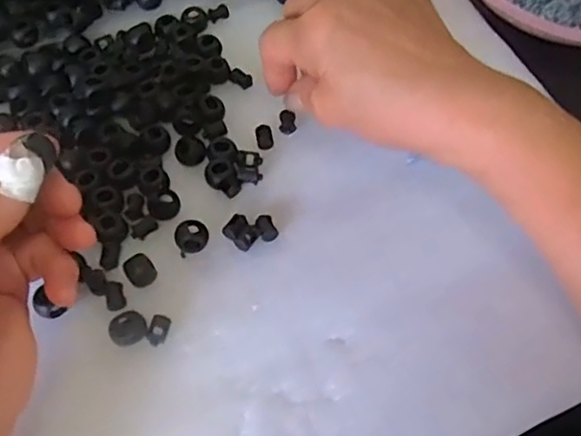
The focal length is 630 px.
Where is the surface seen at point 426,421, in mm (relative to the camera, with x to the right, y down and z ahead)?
(64, 96, 297)

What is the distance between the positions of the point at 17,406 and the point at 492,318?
221 mm

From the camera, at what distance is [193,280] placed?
328 mm

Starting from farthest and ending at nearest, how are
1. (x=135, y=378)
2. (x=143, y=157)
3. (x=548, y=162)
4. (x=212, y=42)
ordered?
(x=212, y=42)
(x=143, y=157)
(x=135, y=378)
(x=548, y=162)

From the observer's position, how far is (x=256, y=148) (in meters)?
0.37

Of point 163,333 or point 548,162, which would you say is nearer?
point 548,162

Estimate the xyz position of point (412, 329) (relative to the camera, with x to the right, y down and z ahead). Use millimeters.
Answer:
(62, 57, 318)

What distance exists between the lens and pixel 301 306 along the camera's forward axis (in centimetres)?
32.5

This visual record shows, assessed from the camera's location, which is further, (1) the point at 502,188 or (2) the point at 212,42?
(2) the point at 212,42

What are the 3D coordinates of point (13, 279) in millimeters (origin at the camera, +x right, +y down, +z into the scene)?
(-123, 27, 282)

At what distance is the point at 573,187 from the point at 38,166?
222 mm

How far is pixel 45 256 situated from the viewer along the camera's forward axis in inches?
11.16

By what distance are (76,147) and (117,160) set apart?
0.03 m

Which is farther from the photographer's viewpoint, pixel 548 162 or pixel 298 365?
pixel 298 365

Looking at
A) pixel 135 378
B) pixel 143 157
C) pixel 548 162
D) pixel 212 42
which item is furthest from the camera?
pixel 212 42

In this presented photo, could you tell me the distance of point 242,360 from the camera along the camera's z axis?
0.31 m

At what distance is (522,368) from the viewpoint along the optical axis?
1.002ft

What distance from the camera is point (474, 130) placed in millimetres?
277

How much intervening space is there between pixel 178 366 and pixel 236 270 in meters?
0.06

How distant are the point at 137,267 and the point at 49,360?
6.0 cm

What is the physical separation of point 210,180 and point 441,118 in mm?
137

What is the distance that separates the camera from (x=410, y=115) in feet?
0.93

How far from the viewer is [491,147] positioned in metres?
0.28
